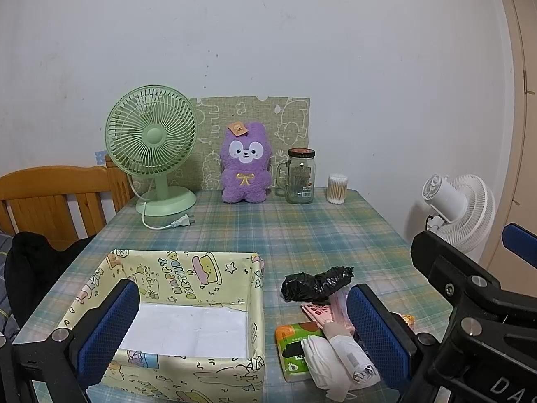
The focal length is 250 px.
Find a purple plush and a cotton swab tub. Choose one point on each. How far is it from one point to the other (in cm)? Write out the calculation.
Purple plush: at (245, 168), depth: about 65.5 cm
Cotton swab tub: at (337, 189), depth: about 65.4 cm
Difference in the image plane: about 25.6 cm
Depth difference = 65.5 - 65.4 = 0.1 cm
Straight-line distance = sqrt(difference in the image plane^2 + depth difference^2) = sqrt(25.6^2 + 0.1^2) = 25.6 cm
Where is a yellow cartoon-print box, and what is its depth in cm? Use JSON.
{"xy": [198, 337], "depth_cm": 28.4}
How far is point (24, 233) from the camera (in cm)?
64.1
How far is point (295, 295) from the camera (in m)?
0.342
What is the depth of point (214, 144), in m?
0.729
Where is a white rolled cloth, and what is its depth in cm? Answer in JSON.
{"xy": [338, 366], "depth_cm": 19.5}
